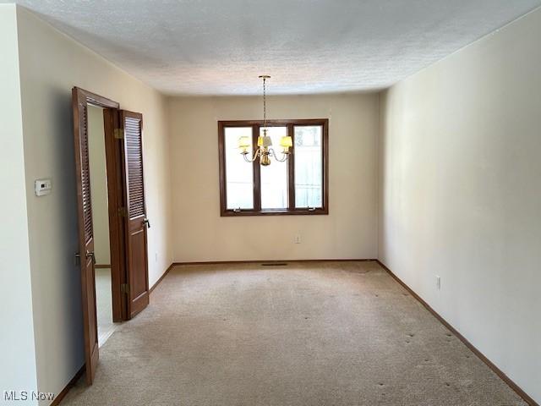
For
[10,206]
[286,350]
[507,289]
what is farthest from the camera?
[286,350]

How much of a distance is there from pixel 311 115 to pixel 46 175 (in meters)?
4.37

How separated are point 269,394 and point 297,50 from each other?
8.73 feet

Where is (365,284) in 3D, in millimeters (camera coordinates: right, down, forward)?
(1199, 1028, 5574)

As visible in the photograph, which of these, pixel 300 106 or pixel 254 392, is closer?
pixel 254 392

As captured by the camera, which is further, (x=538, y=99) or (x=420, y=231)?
(x=420, y=231)

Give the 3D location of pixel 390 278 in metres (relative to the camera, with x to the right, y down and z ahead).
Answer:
(1.58, 1.00, 5.83)

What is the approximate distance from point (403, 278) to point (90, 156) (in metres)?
4.74

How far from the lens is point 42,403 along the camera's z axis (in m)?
2.73

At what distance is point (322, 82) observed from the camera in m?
5.34

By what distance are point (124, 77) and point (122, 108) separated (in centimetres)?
32

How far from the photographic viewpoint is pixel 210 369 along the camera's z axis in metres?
3.37

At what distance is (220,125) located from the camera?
6.53m

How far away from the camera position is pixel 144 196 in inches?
195

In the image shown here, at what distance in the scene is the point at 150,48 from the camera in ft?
11.6

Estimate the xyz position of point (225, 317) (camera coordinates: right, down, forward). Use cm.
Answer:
(-46, 116, 447)

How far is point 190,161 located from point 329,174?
2.08m

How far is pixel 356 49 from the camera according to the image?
3.70m

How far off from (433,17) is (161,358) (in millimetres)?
3204

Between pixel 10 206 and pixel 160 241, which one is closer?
pixel 10 206

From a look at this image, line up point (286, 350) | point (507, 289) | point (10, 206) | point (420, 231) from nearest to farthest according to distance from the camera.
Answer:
point (10, 206) < point (507, 289) < point (286, 350) < point (420, 231)

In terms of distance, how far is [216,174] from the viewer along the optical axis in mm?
6605

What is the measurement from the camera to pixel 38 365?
2707 mm
